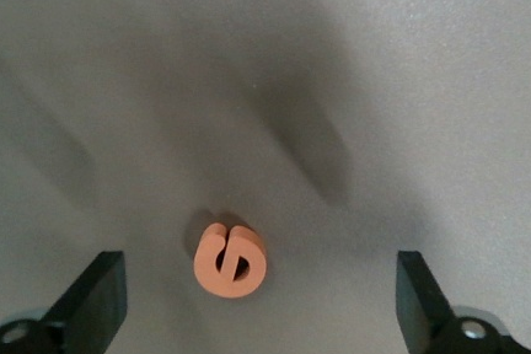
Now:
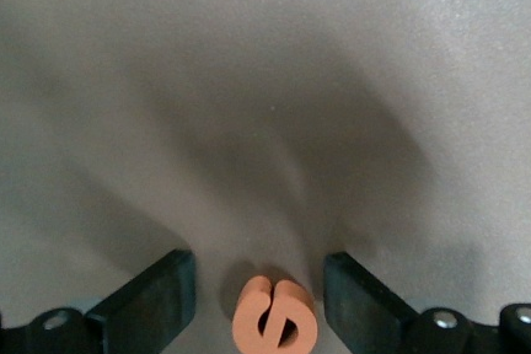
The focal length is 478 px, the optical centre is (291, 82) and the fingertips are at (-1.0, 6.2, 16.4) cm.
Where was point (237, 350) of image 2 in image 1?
[198, 284]
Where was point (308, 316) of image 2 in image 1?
[258, 254]
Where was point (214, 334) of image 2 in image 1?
[178, 271]
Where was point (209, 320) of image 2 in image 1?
[174, 260]
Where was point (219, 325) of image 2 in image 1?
[182, 263]
